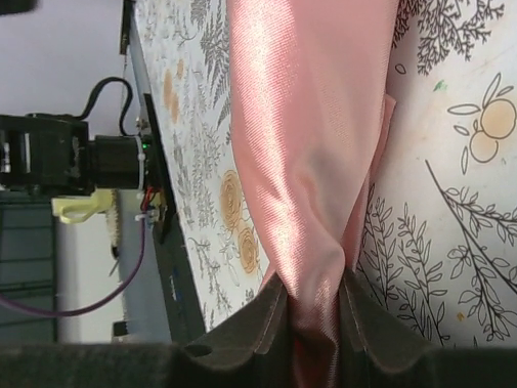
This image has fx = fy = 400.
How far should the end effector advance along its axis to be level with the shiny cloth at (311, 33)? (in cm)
2.1 cm.
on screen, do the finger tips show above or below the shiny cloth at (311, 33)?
Below.
